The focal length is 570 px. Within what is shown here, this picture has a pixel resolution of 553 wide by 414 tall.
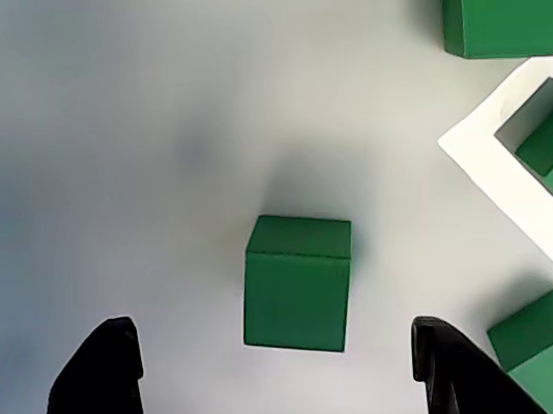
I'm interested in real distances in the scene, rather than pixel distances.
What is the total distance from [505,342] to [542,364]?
14mm

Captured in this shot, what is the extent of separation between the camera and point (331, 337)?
0.12 meters

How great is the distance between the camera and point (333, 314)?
0.374ft

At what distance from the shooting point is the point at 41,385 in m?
0.16

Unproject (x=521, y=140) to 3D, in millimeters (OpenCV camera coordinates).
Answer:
(57, -15, 122)

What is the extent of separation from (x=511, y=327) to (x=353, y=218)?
5.0cm

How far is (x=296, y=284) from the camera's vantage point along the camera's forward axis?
0.11 m

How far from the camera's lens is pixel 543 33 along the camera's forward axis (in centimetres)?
9.6

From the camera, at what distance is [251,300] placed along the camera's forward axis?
0.12 metres

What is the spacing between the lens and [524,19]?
0.10 m

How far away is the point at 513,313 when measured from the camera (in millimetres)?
134

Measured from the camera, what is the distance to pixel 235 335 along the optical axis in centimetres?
14.3

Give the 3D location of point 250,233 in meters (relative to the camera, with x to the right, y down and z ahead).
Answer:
(-0.006, 0.006, 0.134)

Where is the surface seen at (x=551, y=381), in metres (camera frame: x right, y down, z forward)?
(0.065, 0.043, 0.118)
